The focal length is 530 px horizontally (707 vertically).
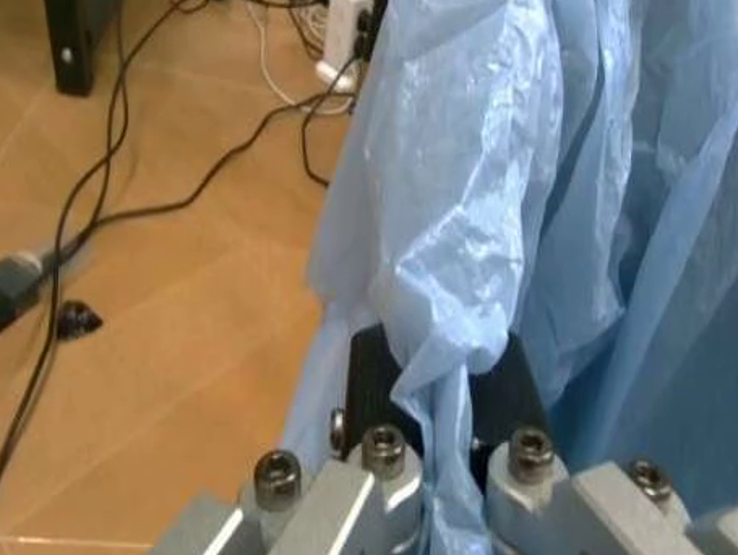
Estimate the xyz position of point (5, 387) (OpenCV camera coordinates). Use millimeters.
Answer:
(-421, 96, 614)

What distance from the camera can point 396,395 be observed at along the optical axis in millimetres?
104

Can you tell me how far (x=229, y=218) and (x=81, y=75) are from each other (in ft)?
1.193

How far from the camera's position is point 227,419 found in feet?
2.122

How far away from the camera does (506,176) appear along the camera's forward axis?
11.1cm

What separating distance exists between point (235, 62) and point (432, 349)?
1200mm

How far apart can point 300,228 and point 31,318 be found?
1.302ft

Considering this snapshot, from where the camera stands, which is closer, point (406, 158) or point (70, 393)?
point (406, 158)

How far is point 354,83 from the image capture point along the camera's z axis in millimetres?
1196

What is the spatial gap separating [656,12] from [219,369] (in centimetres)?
62.5

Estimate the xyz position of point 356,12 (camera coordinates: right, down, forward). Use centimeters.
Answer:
(-2.6, -42.3, 114.8)

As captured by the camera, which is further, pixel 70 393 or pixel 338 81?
pixel 338 81

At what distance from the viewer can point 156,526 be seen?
1.806ft

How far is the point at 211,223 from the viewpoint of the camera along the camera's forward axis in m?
0.857

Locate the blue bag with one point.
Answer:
(647, 200)

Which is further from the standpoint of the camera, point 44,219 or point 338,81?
point 338,81

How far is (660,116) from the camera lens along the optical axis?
0.151 meters

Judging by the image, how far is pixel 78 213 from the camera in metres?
0.810
